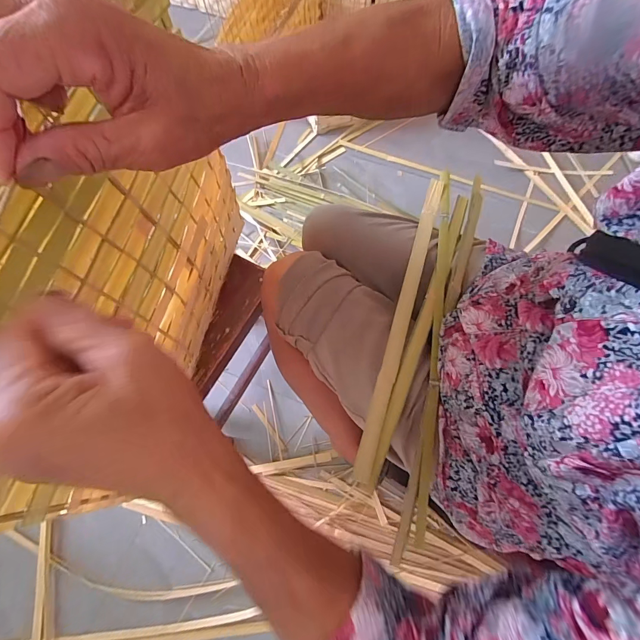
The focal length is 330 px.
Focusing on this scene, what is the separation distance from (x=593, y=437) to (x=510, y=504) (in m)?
0.131

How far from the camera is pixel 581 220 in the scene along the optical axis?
101.4cm

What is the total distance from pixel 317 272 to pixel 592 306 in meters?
0.265

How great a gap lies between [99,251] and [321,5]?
139.2cm

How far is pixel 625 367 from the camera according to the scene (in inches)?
8.14

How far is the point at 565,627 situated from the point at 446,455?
20.0 centimetres

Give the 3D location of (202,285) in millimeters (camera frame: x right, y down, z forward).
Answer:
(-144, -42, 410)

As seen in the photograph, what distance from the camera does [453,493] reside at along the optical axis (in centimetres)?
35.7

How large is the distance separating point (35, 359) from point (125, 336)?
0.122ft

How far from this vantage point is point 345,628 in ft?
0.590

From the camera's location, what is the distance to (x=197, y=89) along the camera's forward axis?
0.166 metres

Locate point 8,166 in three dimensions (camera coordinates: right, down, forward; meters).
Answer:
(-0.141, -0.069, 0.150)

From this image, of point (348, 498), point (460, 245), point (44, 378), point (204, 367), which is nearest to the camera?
point (44, 378)

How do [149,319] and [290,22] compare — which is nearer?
[149,319]

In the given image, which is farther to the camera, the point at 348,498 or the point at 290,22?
the point at 290,22

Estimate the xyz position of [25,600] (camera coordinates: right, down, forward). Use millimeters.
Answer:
(-647, 617, 734)

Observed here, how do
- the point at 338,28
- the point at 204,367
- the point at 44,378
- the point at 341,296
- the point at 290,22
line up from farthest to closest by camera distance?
the point at 290,22, the point at 204,367, the point at 341,296, the point at 338,28, the point at 44,378

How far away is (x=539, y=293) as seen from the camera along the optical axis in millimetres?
302

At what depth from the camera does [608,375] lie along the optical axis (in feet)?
0.705

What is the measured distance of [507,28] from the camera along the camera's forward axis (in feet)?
0.751

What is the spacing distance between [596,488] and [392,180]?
3.278 feet

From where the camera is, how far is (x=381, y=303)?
16.91 inches

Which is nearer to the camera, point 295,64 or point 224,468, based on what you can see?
point 224,468
